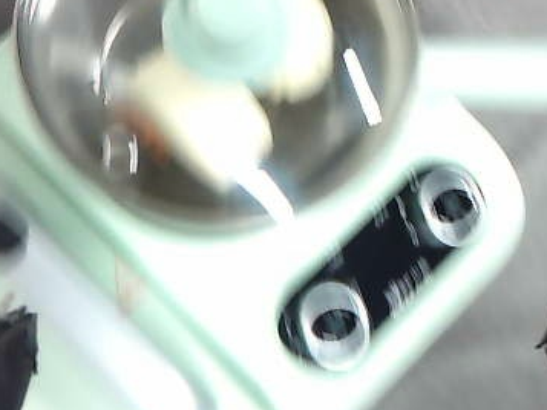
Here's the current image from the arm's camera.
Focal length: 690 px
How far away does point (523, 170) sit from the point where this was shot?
431 mm

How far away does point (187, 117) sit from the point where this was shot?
275 mm

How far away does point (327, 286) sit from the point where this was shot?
346 mm

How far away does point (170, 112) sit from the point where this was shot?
276 mm

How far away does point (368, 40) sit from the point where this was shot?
285 mm

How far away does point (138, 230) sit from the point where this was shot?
339 mm

